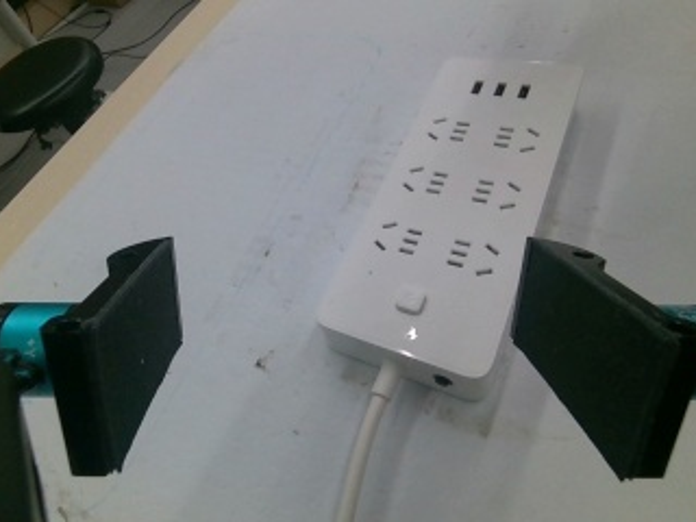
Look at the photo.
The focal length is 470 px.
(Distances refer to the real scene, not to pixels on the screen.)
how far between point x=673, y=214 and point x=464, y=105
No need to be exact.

0.13 m

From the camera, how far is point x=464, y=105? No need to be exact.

0.30 m

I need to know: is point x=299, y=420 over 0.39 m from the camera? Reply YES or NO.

NO

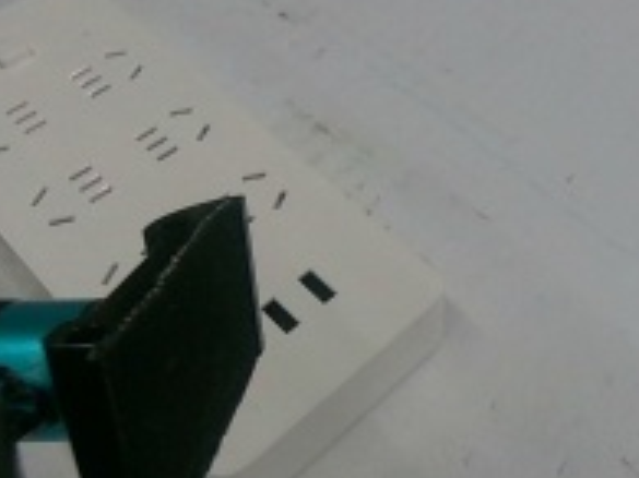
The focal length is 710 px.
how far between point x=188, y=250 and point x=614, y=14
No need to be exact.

0.28 m

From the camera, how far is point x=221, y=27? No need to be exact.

0.34 m

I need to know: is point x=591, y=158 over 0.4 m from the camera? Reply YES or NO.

NO

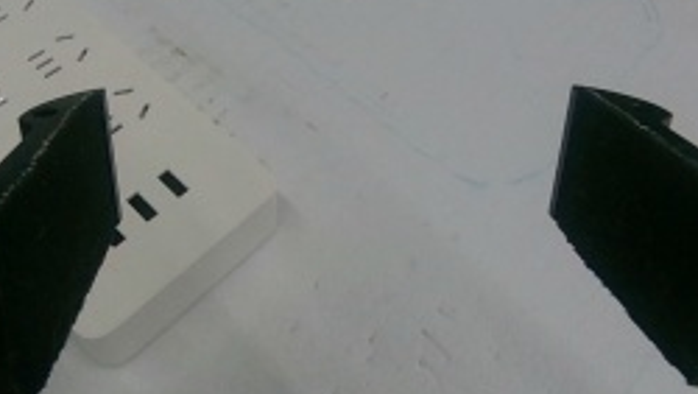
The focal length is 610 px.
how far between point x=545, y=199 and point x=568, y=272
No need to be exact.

0.03 m

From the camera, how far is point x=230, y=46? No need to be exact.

0.29 m

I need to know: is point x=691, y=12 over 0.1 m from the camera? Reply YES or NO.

YES

